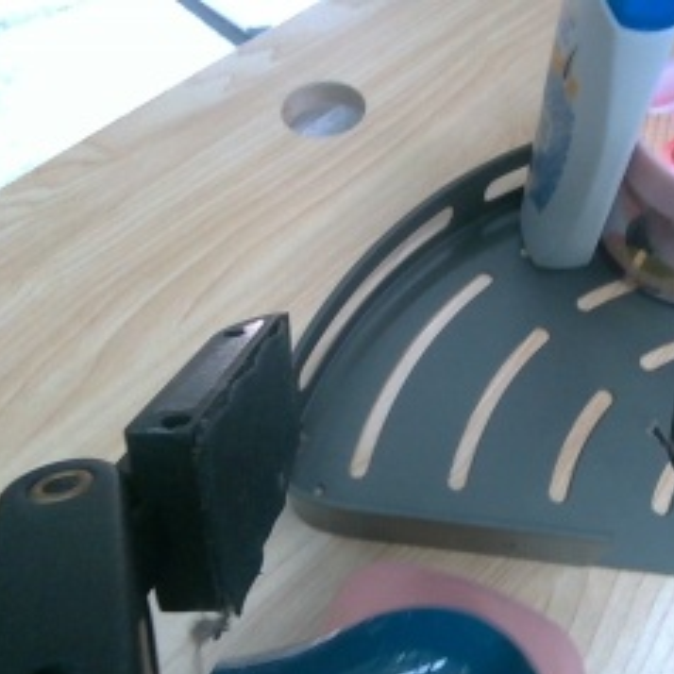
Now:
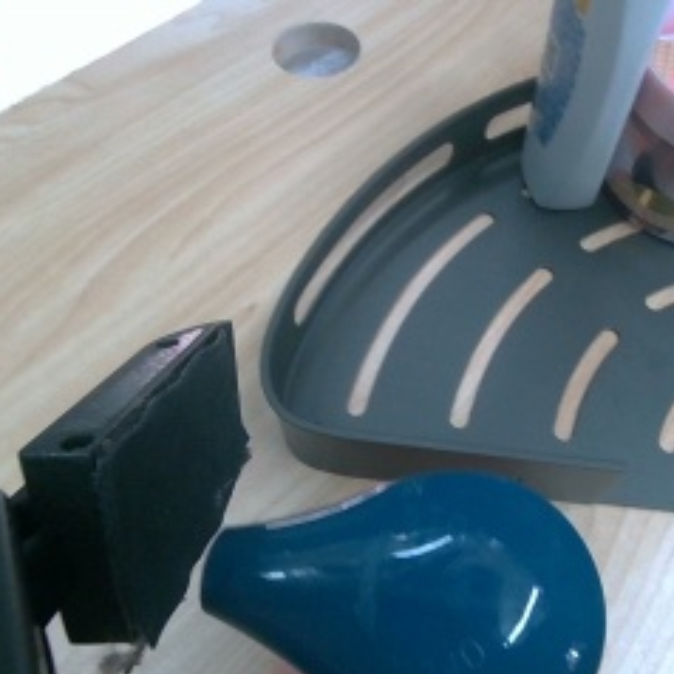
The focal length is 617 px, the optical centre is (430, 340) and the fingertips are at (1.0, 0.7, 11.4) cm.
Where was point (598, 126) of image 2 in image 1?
[593, 190]
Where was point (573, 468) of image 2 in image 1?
[563, 538]
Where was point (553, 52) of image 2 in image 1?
[546, 127]
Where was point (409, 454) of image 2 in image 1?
[404, 521]
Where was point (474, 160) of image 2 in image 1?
[475, 219]
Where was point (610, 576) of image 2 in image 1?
[602, 639]
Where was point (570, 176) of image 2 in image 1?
[567, 237]
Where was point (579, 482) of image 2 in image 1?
[570, 549]
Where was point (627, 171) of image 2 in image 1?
[621, 234]
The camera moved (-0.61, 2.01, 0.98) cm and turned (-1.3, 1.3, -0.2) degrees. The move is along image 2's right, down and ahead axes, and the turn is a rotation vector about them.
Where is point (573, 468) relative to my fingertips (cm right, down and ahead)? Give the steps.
In image 1: (563, 538)
Lens distortion: small
Corrected for the turn = (563, 538) rotated by (1.3, -1.3, 0.2) degrees = (547, 522)
Parallax in y = 522 - 468 = 54 px
Pixels from centre = 522 - 340 = 182 px
Depth = (focal length · move down - pixels from centre · move ahead) / parallax = (617 · 2.01 - 182 · 0.98) / 54 = (1240.17 - 178.36) / 54 = 1061.81 / 54 = 19.7 cm
Right of the camera = (x - centre x) · depth / focal length = (573 - 430) · 19.7 / 617 = 4.6 cm
Down from the camera = (y - centre y) · depth / focal length = (468 - 340) · 19.7 / 617 = 4.1 cm
Offset = (right, down, depth) - fingertips = (4.6, 4.1, 19.7) - (1.0, 0.7, 11.4) = (3.6, 3.4, 8.3) cm
Between the fingers? no
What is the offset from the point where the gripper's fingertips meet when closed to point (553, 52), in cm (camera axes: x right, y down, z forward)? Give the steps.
In image 1: (546, 127)
Lens distortion: small
Corrected for the turn = (546, 127) rotated by (1.3, -1.3, 0.2) degrees = (533, 112)
Parallax in y = 112 - 52 = 60 px
Pixels from centre = 112 - 340 = -228 px
Depth = (focal length · move down - pixels from centre · move ahead) / parallax = (617 · 2.01 - (-228) · 0.98) / 60 = (1240.17 - (-223.44)) / 60 = 1463.61 / 60 = 24.4 cm
Right of the camera = (x - centre x) · depth / focal length = (553 - 430) · 24.4 / 617 = 4.9 cm
Down from the camera = (y - centre y) · depth / focal length = (52 - 340) · 24.4 / 617 = -11.4 cm
Offset = (right, down, depth) - fingertips = (4.9, -11.4, 24.4) - (1.0, 0.7, 11.4) = (3.9, -12.1, 13.0) cm
Between the fingers? no
